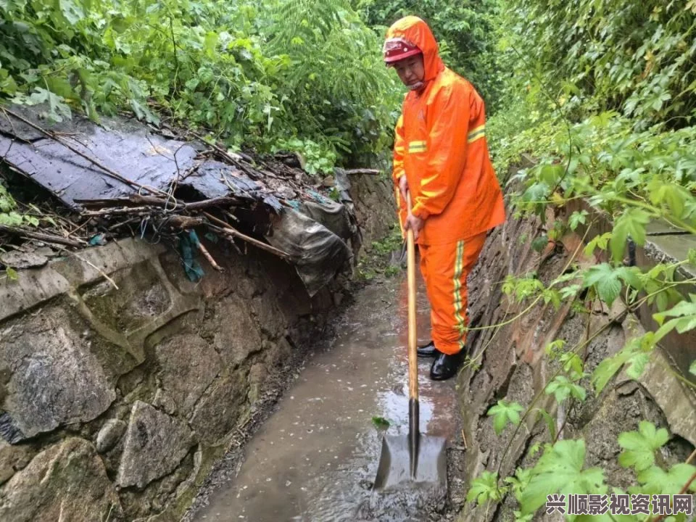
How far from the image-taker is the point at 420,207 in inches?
119

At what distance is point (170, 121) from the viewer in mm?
3750

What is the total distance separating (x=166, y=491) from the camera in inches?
92.7

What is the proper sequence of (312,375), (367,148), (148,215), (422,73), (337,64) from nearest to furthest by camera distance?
(148,215), (422,73), (312,375), (337,64), (367,148)

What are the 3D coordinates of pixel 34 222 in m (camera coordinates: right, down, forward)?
(-1.50, -0.18, 2.17)

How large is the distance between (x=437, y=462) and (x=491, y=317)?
1.20m

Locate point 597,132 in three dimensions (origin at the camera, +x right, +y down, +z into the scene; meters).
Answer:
(1.42, -0.73, 2.58)

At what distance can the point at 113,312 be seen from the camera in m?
2.33

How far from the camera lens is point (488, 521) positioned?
1.87 m

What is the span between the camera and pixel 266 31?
5.20 metres

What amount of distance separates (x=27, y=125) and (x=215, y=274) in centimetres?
138

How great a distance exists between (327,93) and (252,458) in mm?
4050

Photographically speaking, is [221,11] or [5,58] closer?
[5,58]

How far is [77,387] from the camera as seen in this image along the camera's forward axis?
6.68 ft

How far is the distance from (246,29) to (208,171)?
2.69 m

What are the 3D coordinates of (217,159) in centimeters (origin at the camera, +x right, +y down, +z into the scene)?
(-99, -77, 346)

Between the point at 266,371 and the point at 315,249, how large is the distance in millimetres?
995

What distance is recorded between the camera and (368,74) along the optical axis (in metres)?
5.16

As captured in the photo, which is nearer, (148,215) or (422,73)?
(148,215)

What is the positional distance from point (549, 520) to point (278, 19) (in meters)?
5.12

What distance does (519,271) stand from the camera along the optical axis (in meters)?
3.11

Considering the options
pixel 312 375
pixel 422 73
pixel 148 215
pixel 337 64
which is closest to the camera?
pixel 148 215

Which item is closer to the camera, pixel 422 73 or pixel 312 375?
pixel 422 73
